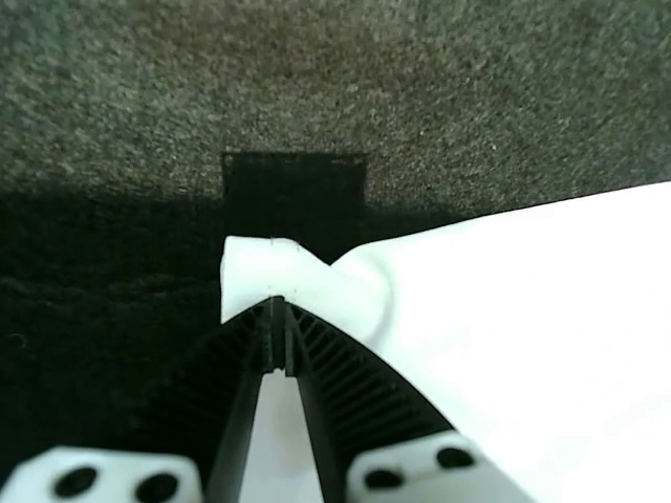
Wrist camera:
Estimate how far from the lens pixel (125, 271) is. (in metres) 0.137 m.
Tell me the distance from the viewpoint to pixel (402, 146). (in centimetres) 13.1 cm.
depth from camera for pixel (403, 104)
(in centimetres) 12.7 cm.
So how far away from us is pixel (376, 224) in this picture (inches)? 5.4 in.
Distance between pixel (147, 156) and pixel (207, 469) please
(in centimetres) 8.2 cm.
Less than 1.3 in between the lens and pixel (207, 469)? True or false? False.
